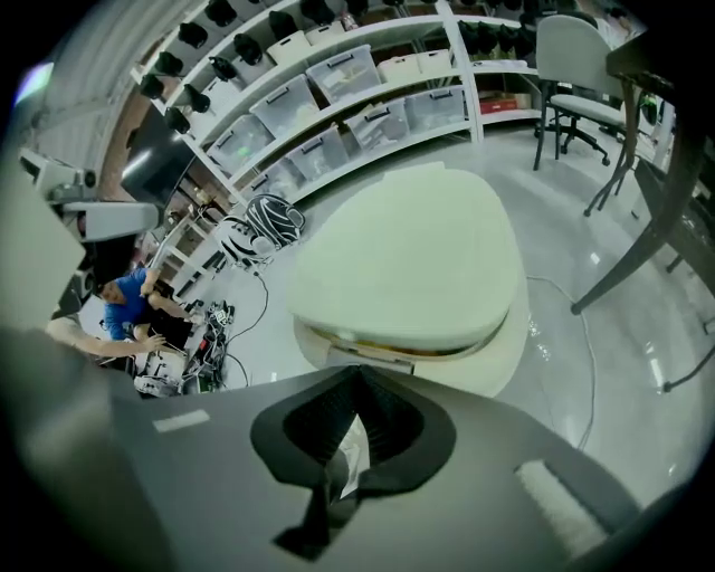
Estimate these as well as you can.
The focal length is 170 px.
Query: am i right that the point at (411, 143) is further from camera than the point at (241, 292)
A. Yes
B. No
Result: B. No
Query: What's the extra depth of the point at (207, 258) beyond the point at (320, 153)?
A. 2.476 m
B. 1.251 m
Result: B. 1.251 m
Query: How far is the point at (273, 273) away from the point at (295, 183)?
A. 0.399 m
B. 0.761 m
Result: B. 0.761 m
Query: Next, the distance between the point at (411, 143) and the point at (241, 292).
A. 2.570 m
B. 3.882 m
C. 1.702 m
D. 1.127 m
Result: C. 1.702 m
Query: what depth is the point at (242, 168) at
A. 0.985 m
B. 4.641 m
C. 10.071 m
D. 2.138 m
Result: A. 0.985 m
